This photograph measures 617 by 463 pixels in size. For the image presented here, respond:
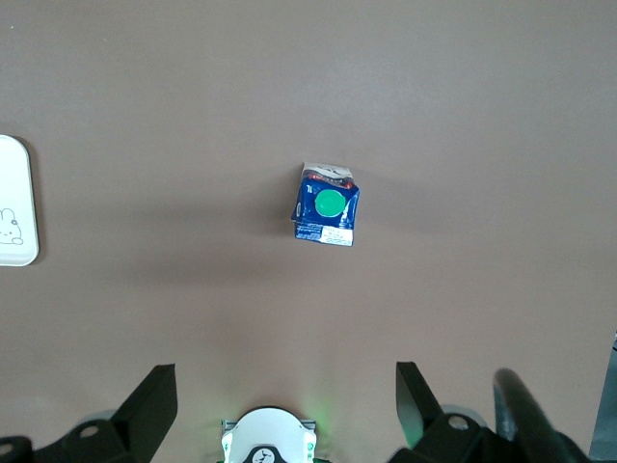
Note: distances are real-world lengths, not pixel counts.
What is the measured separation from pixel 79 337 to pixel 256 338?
0.330 m

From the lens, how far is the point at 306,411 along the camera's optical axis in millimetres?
743

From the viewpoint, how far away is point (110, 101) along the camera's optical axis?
0.590m

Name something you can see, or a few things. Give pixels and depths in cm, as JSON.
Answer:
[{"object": "green cap", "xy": [330, 204], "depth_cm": 43.8}]

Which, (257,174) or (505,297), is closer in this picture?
(257,174)

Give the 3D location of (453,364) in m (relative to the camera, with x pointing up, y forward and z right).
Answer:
(-0.256, 0.725, 0.279)

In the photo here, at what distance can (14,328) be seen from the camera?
680 millimetres

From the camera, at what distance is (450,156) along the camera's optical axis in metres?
0.628

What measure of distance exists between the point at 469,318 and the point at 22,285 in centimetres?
81.8

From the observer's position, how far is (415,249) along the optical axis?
666mm

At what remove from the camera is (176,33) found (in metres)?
0.569

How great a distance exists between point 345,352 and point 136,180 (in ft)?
1.595

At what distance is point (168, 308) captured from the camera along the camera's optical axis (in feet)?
2.228

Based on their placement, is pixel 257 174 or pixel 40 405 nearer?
pixel 257 174

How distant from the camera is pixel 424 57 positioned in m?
0.588

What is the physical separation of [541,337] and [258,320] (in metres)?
0.545

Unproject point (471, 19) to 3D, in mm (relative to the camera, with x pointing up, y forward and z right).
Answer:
(333, 576, 251)

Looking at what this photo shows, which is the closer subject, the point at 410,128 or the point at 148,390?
the point at 148,390
